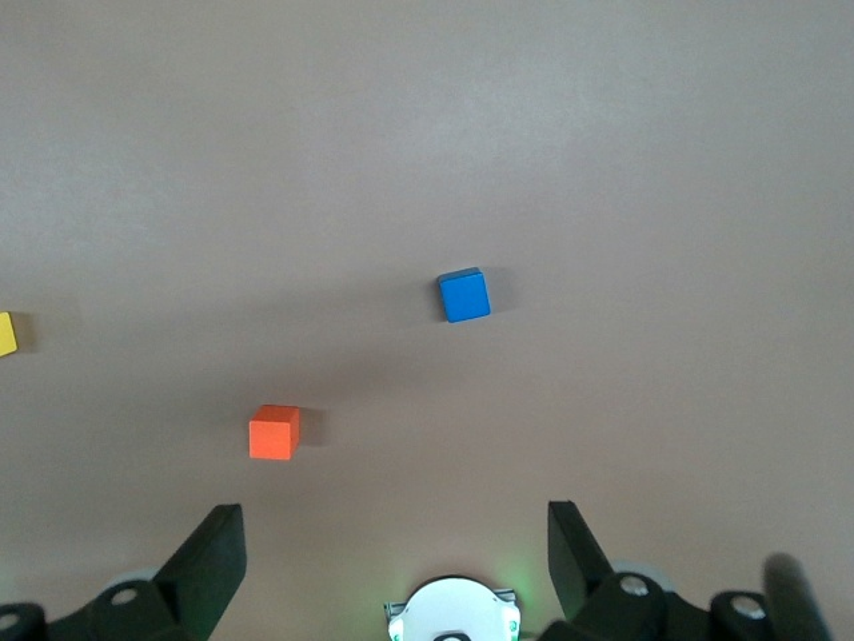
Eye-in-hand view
To bring the tool in line with the blue block, nudge it right.
The gripper's remaining advance to be level with the blue block is 17 inches.
To aim directly at the blue block, the end effector must shift, in its own camera frame, up.
